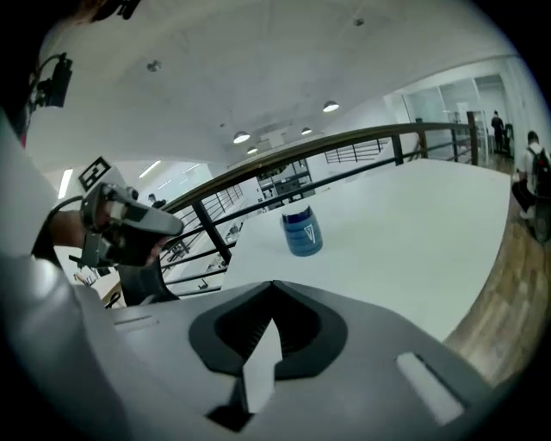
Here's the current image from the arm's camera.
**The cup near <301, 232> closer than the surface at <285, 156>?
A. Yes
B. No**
A

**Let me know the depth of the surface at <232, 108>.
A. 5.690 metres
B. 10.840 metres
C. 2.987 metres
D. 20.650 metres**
C

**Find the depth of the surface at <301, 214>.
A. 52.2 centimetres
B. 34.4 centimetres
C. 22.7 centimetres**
C

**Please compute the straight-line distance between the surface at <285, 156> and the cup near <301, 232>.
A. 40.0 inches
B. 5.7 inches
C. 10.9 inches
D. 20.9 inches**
D

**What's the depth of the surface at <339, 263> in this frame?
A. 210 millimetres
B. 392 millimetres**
A

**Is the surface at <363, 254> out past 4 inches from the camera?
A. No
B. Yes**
B

